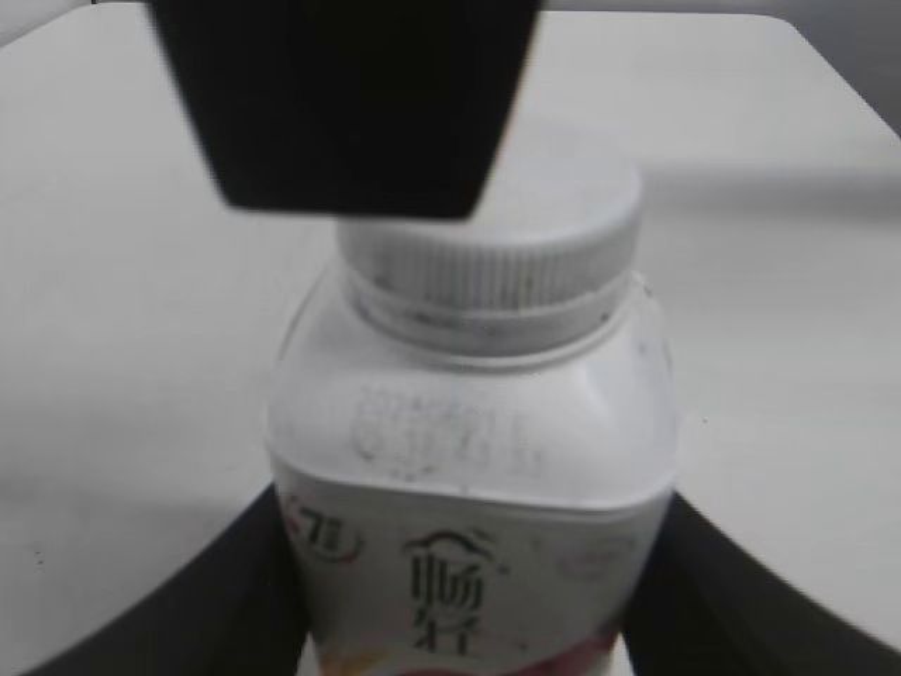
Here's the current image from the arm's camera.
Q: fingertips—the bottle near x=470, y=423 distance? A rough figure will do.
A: roughly 5 cm
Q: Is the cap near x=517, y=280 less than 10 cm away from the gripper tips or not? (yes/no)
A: yes
